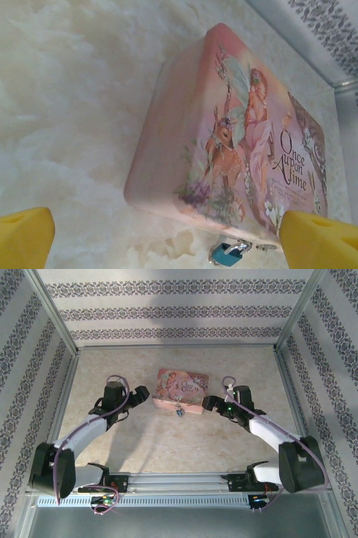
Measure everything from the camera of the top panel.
> Is the padlock seen at (226,254) less than 8 cm from the gripper's fingertips?
No
